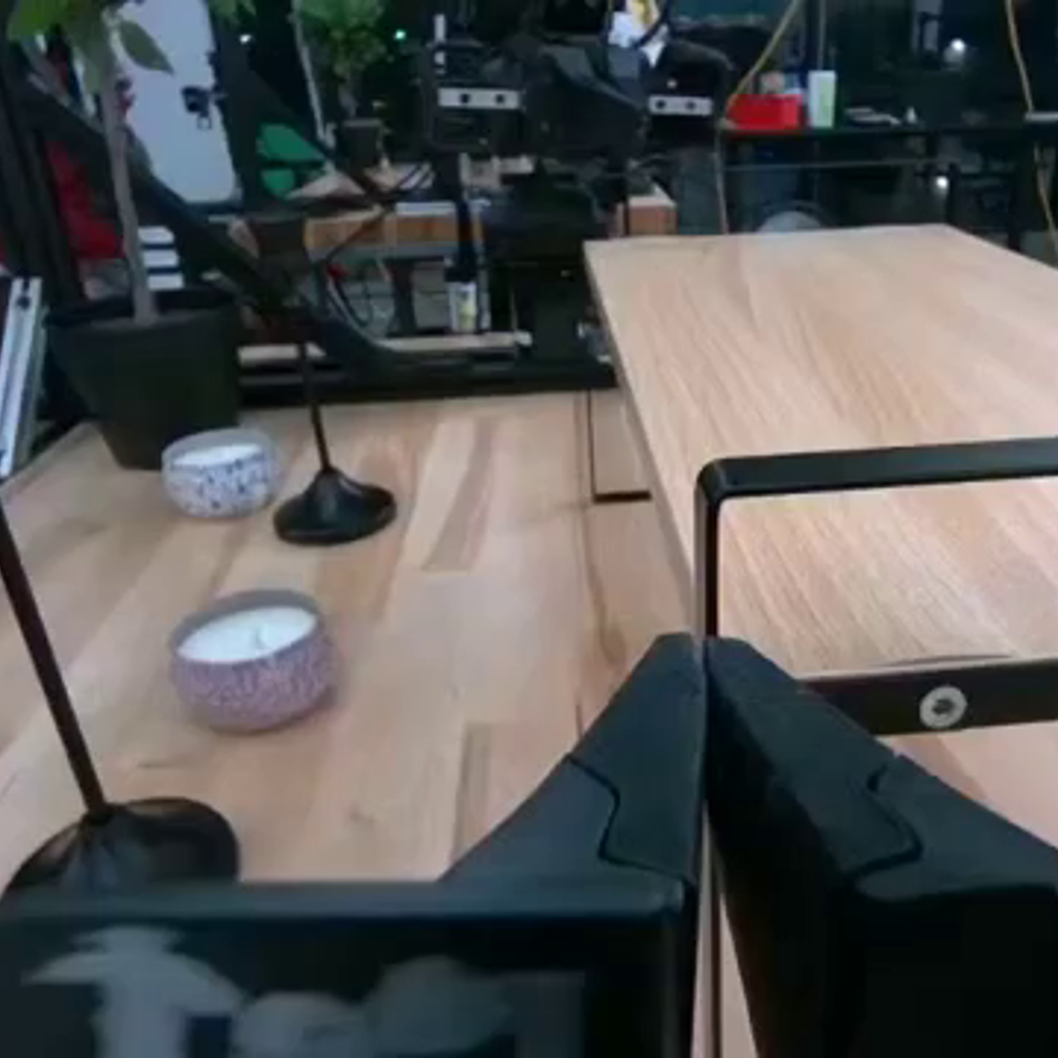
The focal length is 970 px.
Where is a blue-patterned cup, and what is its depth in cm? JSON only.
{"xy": [224, 459], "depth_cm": 54.3}
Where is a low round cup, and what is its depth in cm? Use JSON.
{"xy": [251, 695], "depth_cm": 36.7}
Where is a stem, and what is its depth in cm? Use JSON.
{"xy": [107, 101], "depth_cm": 54.8}
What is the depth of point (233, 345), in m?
0.624
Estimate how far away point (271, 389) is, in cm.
72.4
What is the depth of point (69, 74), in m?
0.662
